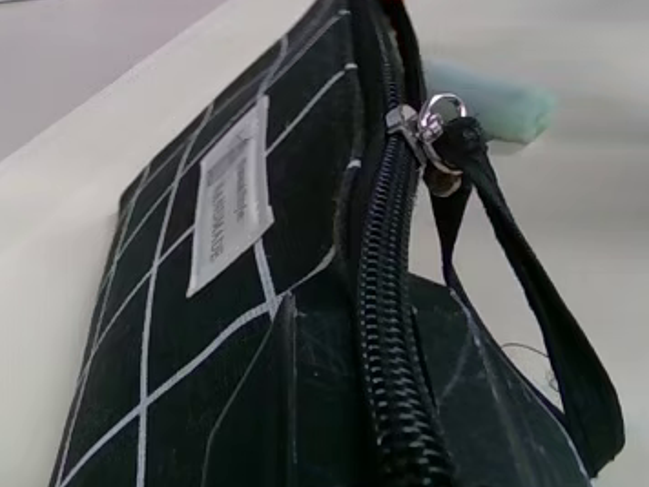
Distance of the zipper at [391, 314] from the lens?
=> 7.3 cm.
